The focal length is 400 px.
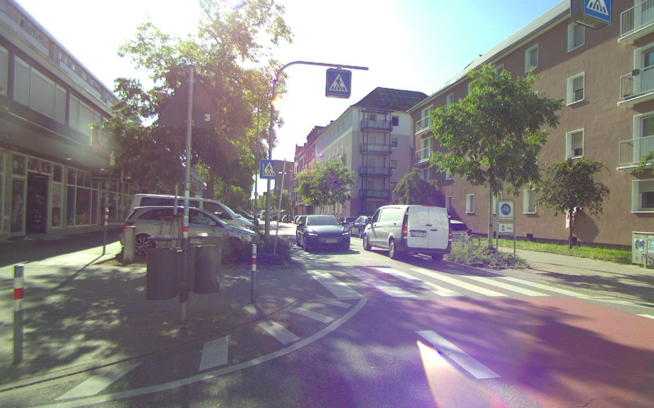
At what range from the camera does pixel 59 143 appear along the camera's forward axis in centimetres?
1431

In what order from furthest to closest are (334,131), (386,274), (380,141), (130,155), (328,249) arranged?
(334,131)
(380,141)
(328,249)
(130,155)
(386,274)

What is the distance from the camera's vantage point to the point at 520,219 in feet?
78.4

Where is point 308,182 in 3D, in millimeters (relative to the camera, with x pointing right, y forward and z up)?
(-2035, 46815, 2428)

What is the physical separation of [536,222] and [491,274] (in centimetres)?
1427

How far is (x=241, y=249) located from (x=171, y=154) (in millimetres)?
3242

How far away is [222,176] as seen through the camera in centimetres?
1106

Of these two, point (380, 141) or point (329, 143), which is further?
point (329, 143)

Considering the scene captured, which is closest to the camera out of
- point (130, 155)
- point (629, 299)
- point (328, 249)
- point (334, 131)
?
point (629, 299)

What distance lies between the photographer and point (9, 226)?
49.0 feet

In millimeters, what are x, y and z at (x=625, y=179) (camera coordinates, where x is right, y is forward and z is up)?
(13437, 17179, 1044)

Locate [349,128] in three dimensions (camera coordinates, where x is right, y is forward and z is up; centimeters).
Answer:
(298, 5173, 945)

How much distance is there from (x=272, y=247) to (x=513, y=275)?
6931 millimetres

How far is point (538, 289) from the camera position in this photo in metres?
8.43

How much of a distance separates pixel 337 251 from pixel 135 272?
7922mm

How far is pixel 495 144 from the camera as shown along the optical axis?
1473cm

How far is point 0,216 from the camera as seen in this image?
14.5 metres

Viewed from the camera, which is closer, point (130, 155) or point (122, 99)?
point (122, 99)

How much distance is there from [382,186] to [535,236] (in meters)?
29.8

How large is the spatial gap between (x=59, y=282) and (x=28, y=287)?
1.80ft

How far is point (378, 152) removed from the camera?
51687 mm

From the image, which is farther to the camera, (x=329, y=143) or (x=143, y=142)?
(x=329, y=143)

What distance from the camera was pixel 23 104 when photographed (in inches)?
623
